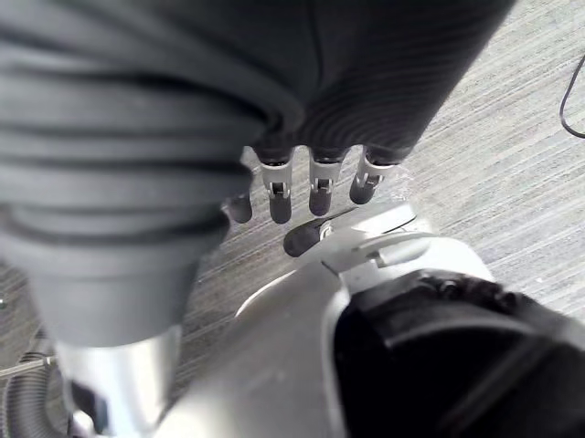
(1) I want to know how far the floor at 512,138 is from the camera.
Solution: 19.1 inches
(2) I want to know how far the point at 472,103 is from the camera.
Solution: 19.1 inches
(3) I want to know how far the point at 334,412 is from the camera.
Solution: 2.4 inches
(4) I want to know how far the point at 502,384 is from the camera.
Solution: 2.9 inches
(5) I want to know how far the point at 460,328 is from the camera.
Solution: 3.6 inches
